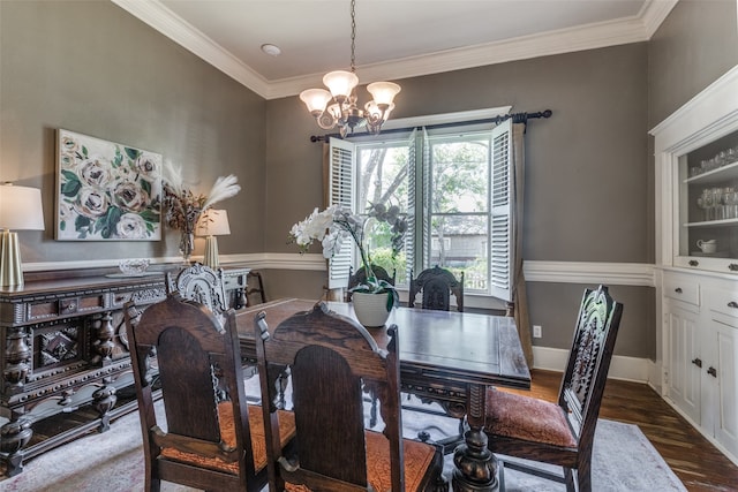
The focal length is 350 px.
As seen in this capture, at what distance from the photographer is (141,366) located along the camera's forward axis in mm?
1219

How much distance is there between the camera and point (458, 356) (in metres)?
1.41

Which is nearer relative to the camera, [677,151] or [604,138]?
[677,151]

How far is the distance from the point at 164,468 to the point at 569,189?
3.57 metres

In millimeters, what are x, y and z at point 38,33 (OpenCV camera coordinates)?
(-2138, -1373, 2270)

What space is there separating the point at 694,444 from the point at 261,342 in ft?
8.87

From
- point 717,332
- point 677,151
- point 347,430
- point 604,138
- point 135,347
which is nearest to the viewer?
point 347,430

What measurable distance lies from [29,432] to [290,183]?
10.4 ft

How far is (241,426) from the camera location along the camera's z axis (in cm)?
112

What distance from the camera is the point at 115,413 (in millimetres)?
2355

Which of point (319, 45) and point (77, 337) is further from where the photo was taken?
point (319, 45)

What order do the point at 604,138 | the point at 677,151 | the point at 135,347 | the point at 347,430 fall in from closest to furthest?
the point at 347,430
the point at 135,347
the point at 677,151
the point at 604,138

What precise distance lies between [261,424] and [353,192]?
3.06 meters

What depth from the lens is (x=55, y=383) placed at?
198 cm

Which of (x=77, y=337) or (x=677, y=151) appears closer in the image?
(x=77, y=337)

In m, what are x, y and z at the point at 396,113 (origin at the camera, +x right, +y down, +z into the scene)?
(0.30, -1.47, 3.89)

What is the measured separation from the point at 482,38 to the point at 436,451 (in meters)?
3.57

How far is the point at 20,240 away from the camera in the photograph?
2.19 m

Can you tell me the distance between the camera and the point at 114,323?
2.30m

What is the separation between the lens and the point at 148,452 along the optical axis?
123 cm

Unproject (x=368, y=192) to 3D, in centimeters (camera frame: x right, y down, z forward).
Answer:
(-1, -63, 416)

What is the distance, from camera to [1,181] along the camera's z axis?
82.6 inches

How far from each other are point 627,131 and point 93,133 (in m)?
4.38
